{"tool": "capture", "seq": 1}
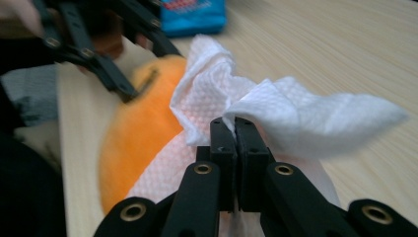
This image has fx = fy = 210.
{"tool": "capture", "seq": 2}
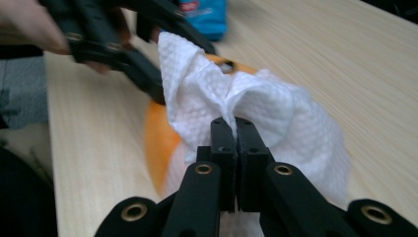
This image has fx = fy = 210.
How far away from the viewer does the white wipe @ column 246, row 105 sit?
about 0.102 meters
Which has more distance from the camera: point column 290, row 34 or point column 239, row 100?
point column 290, row 34
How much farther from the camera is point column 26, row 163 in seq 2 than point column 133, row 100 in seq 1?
0.135 meters
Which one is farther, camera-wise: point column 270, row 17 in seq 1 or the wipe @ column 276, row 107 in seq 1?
point column 270, row 17 in seq 1
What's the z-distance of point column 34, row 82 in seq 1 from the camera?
about 1.347 meters
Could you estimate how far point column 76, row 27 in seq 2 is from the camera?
about 0.133 meters
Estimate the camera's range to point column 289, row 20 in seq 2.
about 0.390 meters
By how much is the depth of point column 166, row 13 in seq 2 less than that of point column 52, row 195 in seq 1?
0.088 meters
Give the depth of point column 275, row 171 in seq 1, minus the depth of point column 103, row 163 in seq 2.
-0.134 meters
